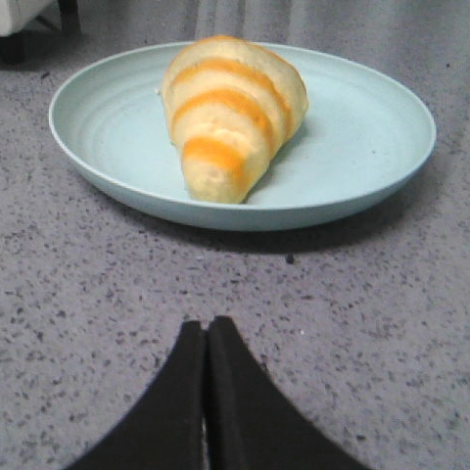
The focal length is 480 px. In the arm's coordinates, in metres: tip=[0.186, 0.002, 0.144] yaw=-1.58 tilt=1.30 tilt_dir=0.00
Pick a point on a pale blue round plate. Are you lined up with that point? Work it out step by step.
Pale blue round plate: pixel (363, 139)
Going straight down, the gripper lands at: (219, 441)
Error right in the image ≈ 0.090 m
Error up in the image ≈ 0.180 m
Image right, in the arm's axes = (cos(yaw), sin(yaw)) = (cos(-1.58), sin(-1.58)) = (-0.009, -1.000)
Image up, in the arm's axes = (-sin(yaw), cos(yaw)) = (1.000, -0.009)
Move = error right × image right + error up × image up = 0.090 × (-0.009, -1.000) + 0.180 × (1.000, -0.009) = (0.179, -0.092) m
Goal = tip + move = (0.186, 0.002) + (0.179, -0.092) = (0.365, -0.090) m
Distance to move = √(0.179² + (-0.092)²) = 0.201 m
Lined up (within 0.02 m)? 0.201 ≥ 0.02, so no
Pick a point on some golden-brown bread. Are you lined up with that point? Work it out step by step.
Golden-brown bread: pixel (235, 103)
Going straight down, the gripper lands at: (219, 441)
Error right in the image ≈ 0.014 m
Error up in the image ≈ 0.148 m
Image right, in the arm's axes = (cos(yaw), sin(yaw)) = (cos(-1.58), sin(-1.58)) = (-0.009, -1.000)
Image up, in the arm's axes = (-sin(yaw), cos(yaw)) = (1.000, -0.009)
Move = error right × image right + error up × image up = 0.014 × (-0.009, -1.000) + 0.148 × (1.000, -0.009) = (0.148, -0.015) m
Goal = tip + move = (0.186, 0.002) + (0.148, -0.015) = (0.334, -0.013) m
Distance to move = √(0.148² + (-0.015)²) = 0.149 m
Lined up (within 0.02 m)? 0.149 ≥ 0.02, so no
